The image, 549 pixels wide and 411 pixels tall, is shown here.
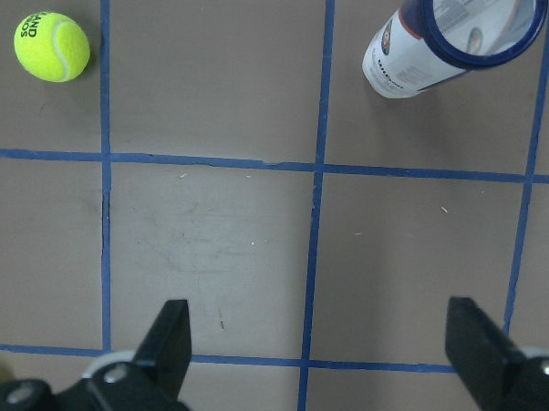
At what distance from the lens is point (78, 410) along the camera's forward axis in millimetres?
96

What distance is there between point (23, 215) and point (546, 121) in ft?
1.954

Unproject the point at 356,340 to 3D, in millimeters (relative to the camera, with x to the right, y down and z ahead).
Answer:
(97, 161, 506)

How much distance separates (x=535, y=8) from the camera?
0.253 metres

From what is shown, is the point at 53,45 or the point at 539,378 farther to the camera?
the point at 53,45

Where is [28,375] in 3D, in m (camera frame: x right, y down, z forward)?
(-0.294, 0.204, 0.516)

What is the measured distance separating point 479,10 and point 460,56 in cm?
7.5

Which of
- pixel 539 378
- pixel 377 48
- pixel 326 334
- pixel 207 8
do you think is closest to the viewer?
pixel 539 378

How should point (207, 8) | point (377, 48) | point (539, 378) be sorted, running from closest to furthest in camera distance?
point (539, 378) → point (377, 48) → point (207, 8)

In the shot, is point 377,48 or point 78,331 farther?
point 78,331

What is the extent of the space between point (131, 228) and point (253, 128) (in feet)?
0.584

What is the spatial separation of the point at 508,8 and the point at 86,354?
540 mm

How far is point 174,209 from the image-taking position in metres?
0.484

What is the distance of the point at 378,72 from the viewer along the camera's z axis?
1.307ft

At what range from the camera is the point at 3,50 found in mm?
461

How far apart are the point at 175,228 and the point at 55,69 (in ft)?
0.652

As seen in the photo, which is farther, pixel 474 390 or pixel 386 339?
pixel 386 339

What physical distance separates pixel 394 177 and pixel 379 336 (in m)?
0.191

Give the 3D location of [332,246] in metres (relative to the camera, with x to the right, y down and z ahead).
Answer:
(0.067, 0.047, 0.489)

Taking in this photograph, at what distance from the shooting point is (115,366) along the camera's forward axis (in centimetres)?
10.3

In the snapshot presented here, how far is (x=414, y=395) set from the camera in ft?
1.695

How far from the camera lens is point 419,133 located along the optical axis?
46.9 cm

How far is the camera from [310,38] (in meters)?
0.455
